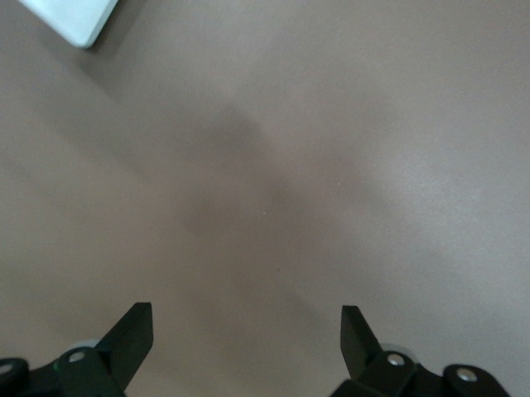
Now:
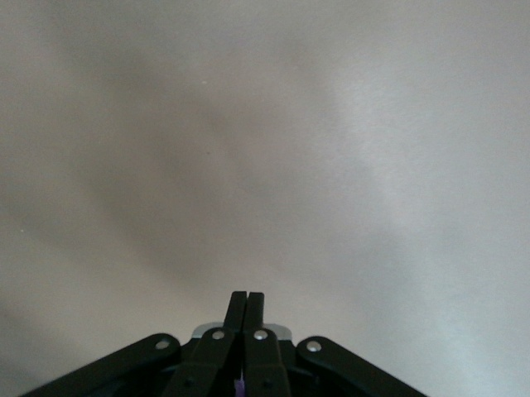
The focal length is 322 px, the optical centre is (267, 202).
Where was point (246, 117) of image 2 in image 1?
[305, 232]
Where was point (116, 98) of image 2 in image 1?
[197, 240]
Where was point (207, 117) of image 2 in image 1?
[272, 238]
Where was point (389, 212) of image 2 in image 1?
[471, 292]
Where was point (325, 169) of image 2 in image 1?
[389, 261]
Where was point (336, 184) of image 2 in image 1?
[405, 274]
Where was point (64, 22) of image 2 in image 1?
[155, 194]
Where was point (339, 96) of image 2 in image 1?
[383, 196]
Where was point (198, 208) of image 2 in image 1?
[278, 320]
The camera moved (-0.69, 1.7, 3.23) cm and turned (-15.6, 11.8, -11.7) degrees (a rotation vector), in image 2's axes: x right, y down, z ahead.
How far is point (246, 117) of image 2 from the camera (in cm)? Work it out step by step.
In image 1: (305, 232)
Lens distortion: small
Without the rotation = (305, 232) rotated by (15.6, -11.8, 11.7) degrees = (241, 144)
Disparity in y = 144 - 117 = 27 px
Pixels from centre = 144 - 202 = -58 px
Depth = (focal length * move down - pixels from centre * move ahead) / disparity = (322 * 1.7 - (-58) * 3.23) / 27 = (547.4 - (-187.34)) / 27 = 734.74 / 27 = 27.2 cm
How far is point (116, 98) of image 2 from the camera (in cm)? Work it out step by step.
In image 1: (197, 240)
Lens distortion: small
Without the rotation = (197, 240) rotated by (15.6, -11.8, 11.7) degrees = (124, 128)
Disparity in y = 128 - 98 = 30 px
Pixels from centre = 128 - 202 = -74 px
Depth = (focal length * move down - pixels from centre * move ahead) / disparity = (322 * 1.7 - (-74) * 3.23) / 30 = (547.4 - (-239.02)) / 30 = 786.42 / 30 = 26.2 cm
